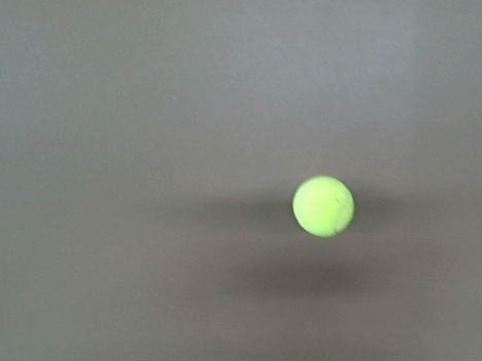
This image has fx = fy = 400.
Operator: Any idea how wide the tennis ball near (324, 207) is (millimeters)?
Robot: I'd put it at 66 millimeters.
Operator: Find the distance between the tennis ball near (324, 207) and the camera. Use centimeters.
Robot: It's 42 centimeters away.
